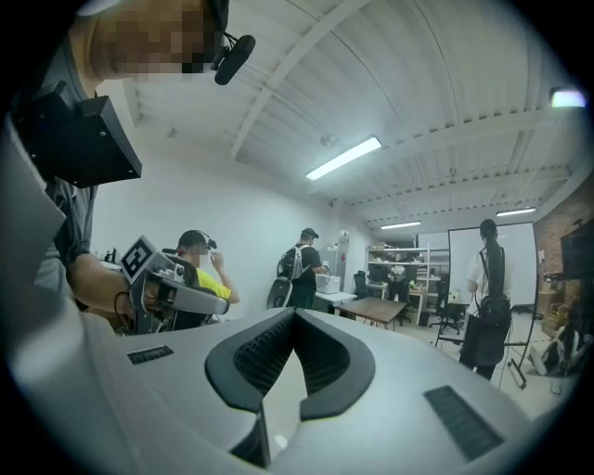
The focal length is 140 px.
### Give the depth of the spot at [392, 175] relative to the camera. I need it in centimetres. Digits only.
259.2

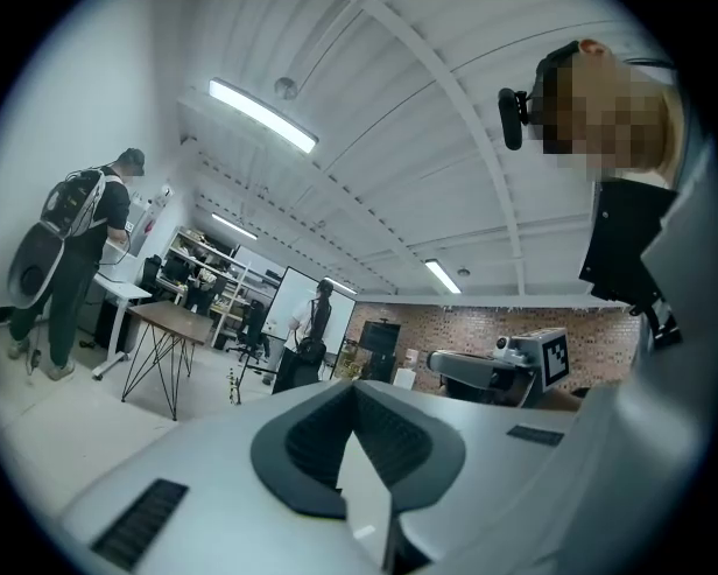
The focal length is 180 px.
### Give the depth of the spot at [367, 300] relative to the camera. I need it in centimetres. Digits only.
640.3

